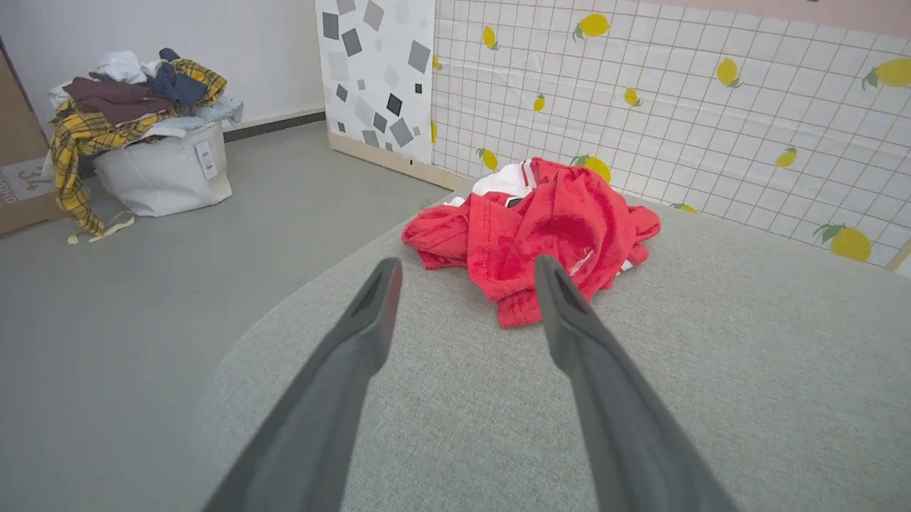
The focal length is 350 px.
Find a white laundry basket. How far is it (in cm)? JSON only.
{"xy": [159, 171], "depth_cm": 103.8}
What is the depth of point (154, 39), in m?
1.280
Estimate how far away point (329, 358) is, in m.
0.075
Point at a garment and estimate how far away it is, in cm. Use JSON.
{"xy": [549, 227], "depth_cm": 28.5}
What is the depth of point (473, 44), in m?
1.024
